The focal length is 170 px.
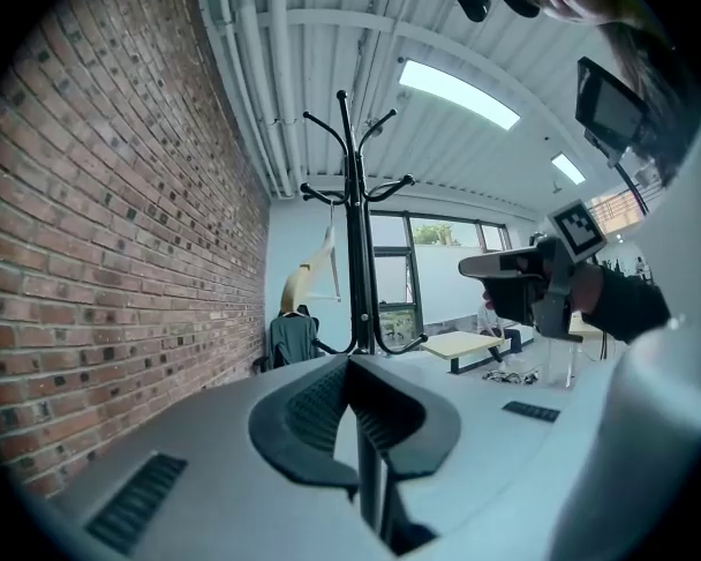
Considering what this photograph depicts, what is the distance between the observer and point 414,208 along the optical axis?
100.82 inches

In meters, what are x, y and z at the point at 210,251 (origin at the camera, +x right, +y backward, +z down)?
(-0.852, -0.879, -0.174)

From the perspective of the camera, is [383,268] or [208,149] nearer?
[208,149]

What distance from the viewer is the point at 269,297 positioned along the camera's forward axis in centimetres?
192.5

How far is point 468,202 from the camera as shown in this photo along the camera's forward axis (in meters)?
2.659

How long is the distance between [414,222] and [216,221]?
2.659m

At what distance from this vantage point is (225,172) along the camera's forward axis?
940mm

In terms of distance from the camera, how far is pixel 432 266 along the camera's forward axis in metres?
2.613

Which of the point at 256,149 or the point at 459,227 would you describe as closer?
the point at 256,149

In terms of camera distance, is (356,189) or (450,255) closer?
(356,189)

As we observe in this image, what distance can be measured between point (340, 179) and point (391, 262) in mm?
1415

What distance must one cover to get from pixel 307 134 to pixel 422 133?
52.85 inches

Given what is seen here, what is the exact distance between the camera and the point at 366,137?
445mm

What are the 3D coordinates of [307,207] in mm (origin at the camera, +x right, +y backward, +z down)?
(-583, -2194, -988)

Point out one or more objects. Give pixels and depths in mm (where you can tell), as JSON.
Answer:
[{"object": "rack", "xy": [352, 210], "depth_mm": 376}, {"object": "hanger", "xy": [307, 274]}]

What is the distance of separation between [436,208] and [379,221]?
3.489 feet

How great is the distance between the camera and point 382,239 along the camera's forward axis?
2494mm

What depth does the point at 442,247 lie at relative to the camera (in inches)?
106.53
